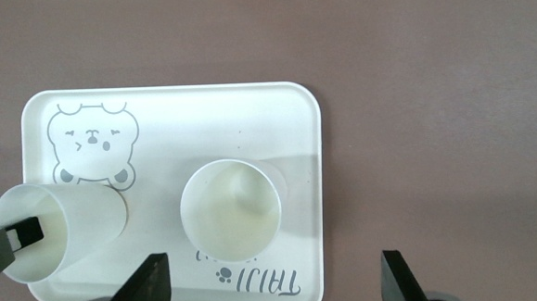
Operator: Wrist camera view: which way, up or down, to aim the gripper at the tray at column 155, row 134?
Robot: Up.
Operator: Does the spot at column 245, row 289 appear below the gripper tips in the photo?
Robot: Yes.
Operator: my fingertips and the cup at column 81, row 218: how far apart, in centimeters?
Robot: 22.1 cm.
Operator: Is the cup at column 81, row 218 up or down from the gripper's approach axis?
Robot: Down.
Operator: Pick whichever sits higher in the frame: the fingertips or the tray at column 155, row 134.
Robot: The tray at column 155, row 134.
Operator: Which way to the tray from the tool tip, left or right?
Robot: Left.
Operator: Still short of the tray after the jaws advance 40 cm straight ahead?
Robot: No.
